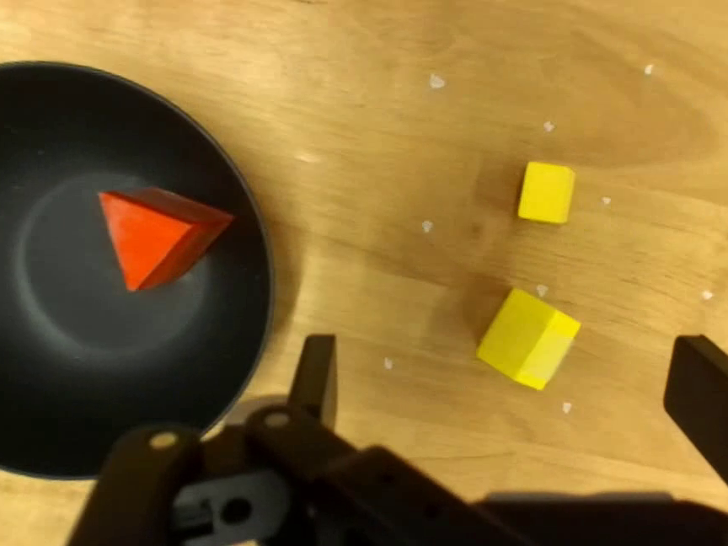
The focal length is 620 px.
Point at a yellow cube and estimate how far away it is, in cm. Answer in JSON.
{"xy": [532, 331], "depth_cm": 30.2}
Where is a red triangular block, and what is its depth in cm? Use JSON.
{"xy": [164, 228], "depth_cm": 26.6}
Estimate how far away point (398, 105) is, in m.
0.313
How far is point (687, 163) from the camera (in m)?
0.330
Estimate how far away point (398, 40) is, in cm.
30.7
